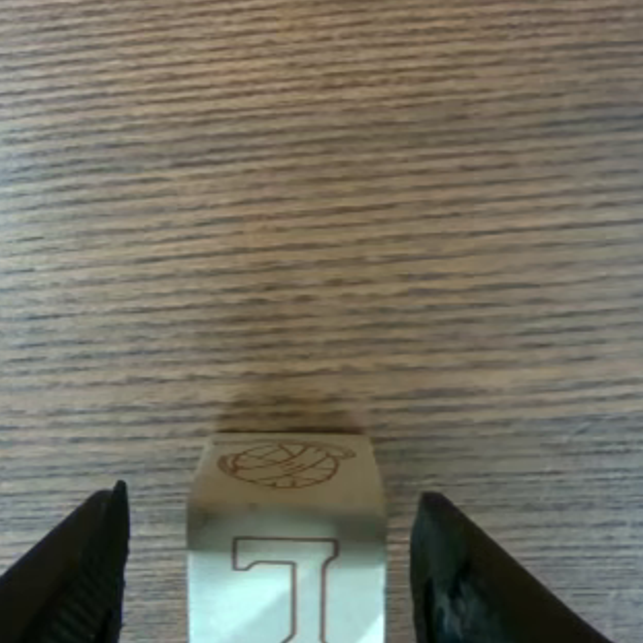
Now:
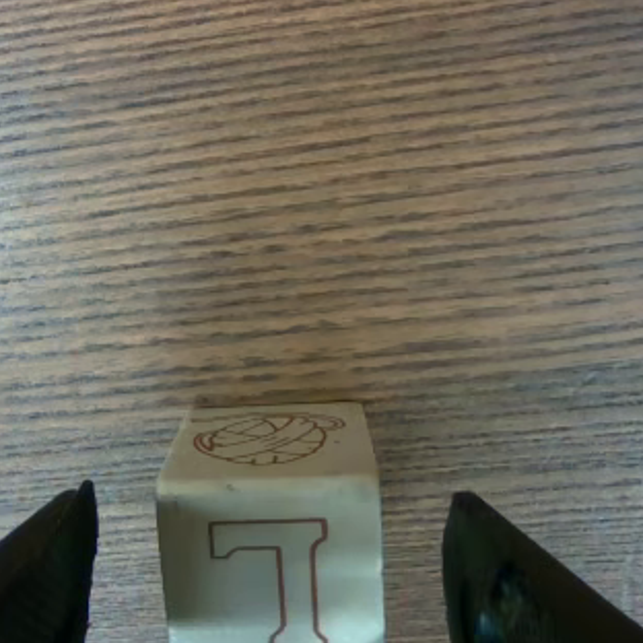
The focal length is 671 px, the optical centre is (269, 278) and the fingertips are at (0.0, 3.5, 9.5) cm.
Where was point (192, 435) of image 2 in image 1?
[217, 457]
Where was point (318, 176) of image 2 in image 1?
[348, 235]
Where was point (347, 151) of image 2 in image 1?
[375, 215]
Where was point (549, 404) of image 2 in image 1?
[545, 450]
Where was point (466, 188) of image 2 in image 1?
[480, 253]
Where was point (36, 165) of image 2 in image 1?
[92, 213]
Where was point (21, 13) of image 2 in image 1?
[88, 77]
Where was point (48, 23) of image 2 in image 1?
[111, 88]
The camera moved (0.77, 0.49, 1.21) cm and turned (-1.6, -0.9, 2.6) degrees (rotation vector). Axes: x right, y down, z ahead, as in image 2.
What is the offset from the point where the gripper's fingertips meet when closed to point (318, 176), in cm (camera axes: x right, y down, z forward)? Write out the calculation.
Match in image 1: (348, 235)
Lens distortion: small
Without the rotation = (348, 235) rotated by (1.6, 0.9, -2.6) degrees = (356, 212)
Shift in x = 356 - 318 = 38 px
Pixels from centre = 356 - 269 = 87 px
Depth = (focal length × move right - pixels from centre × move ahead) / shift = (671 × 0.77 - 87 × 1.21) / 38 = (516.67 - 105.27) / 38 = 411.4 / 38 = 10.8 cm
Right of the camera = (x - centre x) × depth / focal length = (318 - 269) × 10.8 / 671 = 0.8 cm
Down from the camera = (y - centre y) × depth / focal length = (176 - 278) × 10.8 / 671 = -1.6 cm
Offset = (right, down, depth) - fingertips = (0.8, -1.6, 10.8) - (0.0, 3.5, 9.5) = (0.8, -5.1, 1.3) cm
Would closing now pinch that exact spot? no
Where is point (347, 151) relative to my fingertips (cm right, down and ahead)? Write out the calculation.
Match in image 1: (375, 215)
Lens distortion: small
Without the rotation = (375, 215) rotated by (1.6, 0.9, -2.6) degrees = (383, 191)
Shift in y = 191 - 151 = 40 px
Pixels from centre = 191 - 278 = -87 px
Depth = (focal length × move down - pixels from centre × move ahead) / shift = (671 × 0.49 - (-87) × 1.21) / 40 = (328.79 - (-105.27)) / 40 = 434.06 / 40 = 10.9 cm
Right of the camera = (x - centre x) × depth / focal length = (347 - 269) × 10.9 / 671 = 1.3 cm
Down from the camera = (y - centre y) × depth / focal length = (151 - 278) × 10.9 / 671 = -2.1 cm
Offset = (right, down, depth) - fingertips = (1.3, -2.1, 10.9) - (0.0, 3.5, 9.5) = (1.3, -5.6, 1.4) cm
Would closing now pinch that exact spot? no
